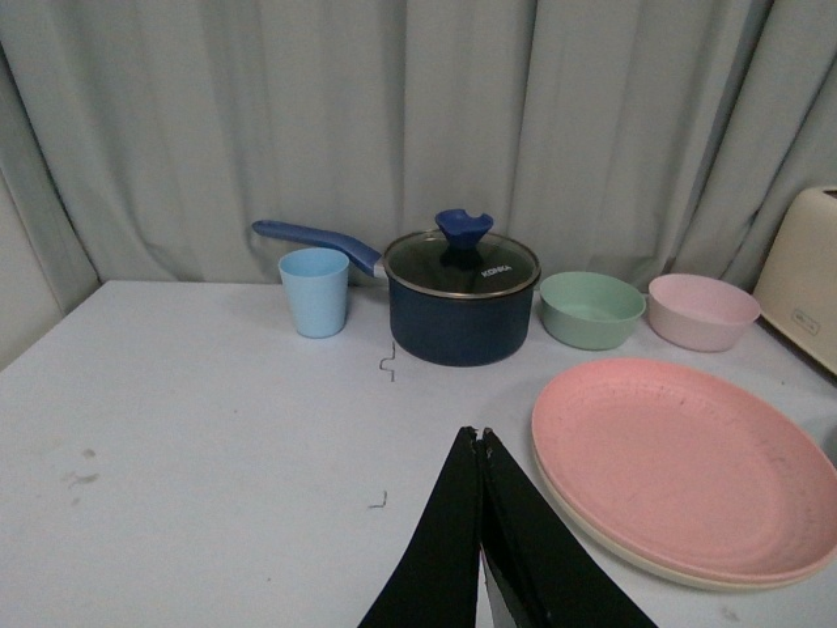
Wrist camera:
Please provide the camera-relative position of the blue cup as an (x, y, z) triple in mm, using the convention x right, y down, z forward.
=> [-106, -19, 569]
